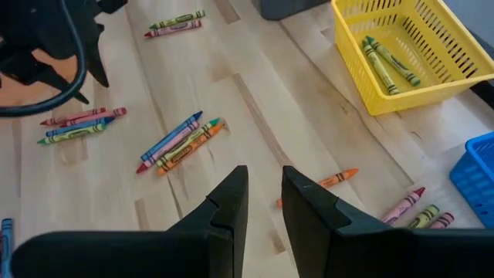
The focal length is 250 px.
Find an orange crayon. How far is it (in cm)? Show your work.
Pixel: (213, 130)
Edge pixels: (158, 174), (223, 122)
Size in the image = √((223 - 158)² + (174 - 122)²) = 83 px
Actual size ≈ 9.6 cm
Depth = focal length · actual size / size in the image = 250 · 9.6 / 83 = 28.9 cm
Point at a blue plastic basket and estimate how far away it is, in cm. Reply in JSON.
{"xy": [472, 172], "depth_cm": 21.0}
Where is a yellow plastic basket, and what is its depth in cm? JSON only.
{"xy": [414, 26], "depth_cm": 31.2}
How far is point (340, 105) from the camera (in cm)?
30.0
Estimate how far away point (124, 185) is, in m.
0.287
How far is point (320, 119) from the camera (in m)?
0.294
